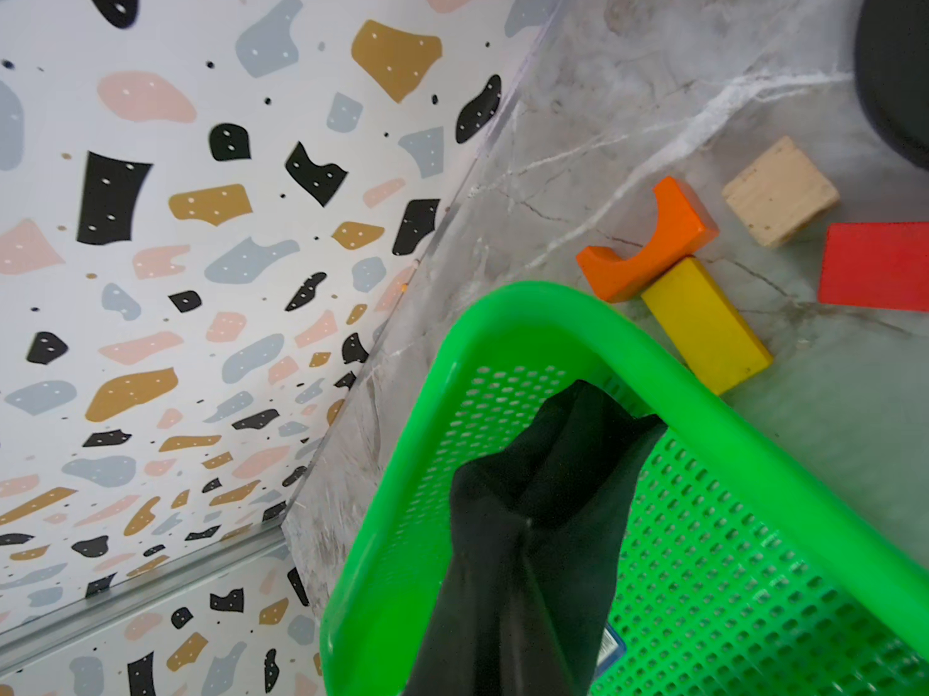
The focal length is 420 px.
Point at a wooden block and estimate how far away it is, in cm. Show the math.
Position in the image: (782, 192)
Endpoints: (754, 162), (804, 224)
Apparent size = √((804 − 754)² + (224 − 162)²) = 80 px
True size ≈ 3.0 cm
Distance from the camera = focal length × true size ÷ apparent size = 420 × 3.0 ÷ 80 = 15.8 cm
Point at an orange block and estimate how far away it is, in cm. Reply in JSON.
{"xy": [618, 278], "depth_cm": 21.4}
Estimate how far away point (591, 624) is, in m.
0.114
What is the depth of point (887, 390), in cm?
17.4
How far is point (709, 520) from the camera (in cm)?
21.8
